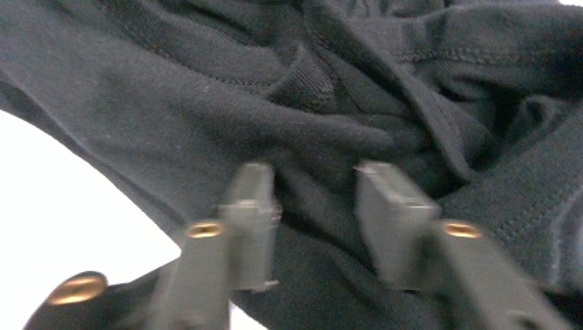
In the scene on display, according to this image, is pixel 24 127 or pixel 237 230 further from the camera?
pixel 24 127

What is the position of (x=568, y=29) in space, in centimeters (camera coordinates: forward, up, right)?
(10.3, 4.7, 9.6)

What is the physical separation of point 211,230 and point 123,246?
0.066 metres

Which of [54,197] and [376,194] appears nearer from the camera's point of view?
[376,194]

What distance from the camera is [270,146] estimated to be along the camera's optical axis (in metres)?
0.108

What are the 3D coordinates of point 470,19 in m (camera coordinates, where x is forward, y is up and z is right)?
(0.119, 0.058, 0.072)

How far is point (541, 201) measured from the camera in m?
0.091

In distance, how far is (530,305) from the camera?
0.163 feet

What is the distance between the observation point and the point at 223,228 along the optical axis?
7.0 centimetres

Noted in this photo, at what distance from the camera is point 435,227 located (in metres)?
0.070

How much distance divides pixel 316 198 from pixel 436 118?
0.168 feet

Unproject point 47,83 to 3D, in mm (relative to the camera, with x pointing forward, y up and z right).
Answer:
(107, 29, -88)

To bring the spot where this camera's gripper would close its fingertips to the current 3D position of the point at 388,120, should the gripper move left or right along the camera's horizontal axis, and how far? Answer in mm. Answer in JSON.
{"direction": "right", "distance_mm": 28}

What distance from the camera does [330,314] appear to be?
0.333ft

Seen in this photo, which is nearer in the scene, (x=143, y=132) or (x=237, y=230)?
(x=237, y=230)

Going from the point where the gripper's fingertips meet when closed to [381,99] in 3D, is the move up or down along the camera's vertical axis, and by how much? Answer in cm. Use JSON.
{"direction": "up", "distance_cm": 3.1}

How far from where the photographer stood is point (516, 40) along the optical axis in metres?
0.112

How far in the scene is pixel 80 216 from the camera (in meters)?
0.126

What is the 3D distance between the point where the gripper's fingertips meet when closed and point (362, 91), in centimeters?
3.9

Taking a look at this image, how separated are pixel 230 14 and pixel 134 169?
76 millimetres

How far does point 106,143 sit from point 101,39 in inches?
1.81

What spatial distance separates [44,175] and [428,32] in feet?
0.578

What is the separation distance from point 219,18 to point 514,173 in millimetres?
128

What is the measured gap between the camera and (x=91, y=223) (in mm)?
126

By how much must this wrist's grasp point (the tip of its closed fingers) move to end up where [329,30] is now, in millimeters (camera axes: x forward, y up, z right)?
(1, 57, 6)
